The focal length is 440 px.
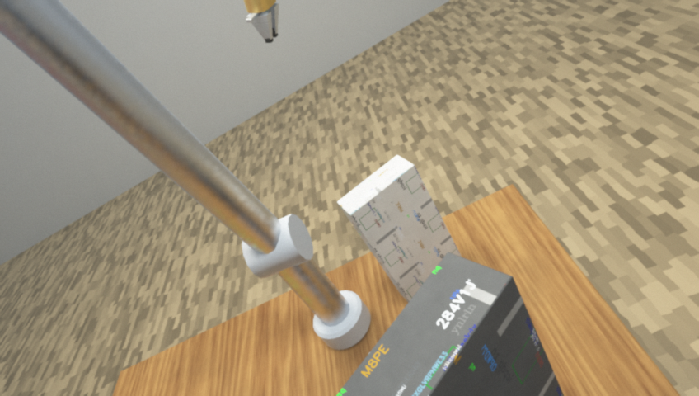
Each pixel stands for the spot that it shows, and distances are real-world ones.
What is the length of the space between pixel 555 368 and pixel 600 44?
194.6cm

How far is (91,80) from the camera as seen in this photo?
32.1 centimetres

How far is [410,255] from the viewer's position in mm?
530

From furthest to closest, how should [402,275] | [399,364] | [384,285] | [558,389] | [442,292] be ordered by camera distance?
1. [384,285]
2. [402,275]
3. [558,389]
4. [442,292]
5. [399,364]

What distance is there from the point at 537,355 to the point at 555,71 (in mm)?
1910

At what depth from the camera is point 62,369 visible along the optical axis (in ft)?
7.00

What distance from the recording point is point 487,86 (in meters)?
2.13

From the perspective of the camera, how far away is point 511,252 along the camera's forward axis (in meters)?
0.56

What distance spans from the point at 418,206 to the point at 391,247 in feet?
0.19

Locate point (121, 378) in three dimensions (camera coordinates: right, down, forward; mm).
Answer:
(-395, 312, 762)

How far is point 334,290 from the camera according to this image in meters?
0.55

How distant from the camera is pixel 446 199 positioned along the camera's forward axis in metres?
1.70

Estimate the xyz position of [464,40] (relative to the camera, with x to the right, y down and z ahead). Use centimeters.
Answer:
(68.6, -94.2, 262.5)

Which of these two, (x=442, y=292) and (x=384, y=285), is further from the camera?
(x=384, y=285)

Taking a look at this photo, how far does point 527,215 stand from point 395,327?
355 millimetres

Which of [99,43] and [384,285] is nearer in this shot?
[99,43]

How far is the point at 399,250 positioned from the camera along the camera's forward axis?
519 millimetres

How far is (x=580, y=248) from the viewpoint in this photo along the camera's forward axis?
127.0 centimetres

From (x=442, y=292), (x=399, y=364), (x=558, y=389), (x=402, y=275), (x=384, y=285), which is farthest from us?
(x=384, y=285)

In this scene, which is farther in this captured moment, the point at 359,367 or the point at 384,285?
the point at 384,285

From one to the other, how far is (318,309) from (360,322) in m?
0.06

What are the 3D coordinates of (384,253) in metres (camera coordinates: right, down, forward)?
(0.041, 0.065, 0.511)

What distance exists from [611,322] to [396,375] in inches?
11.15
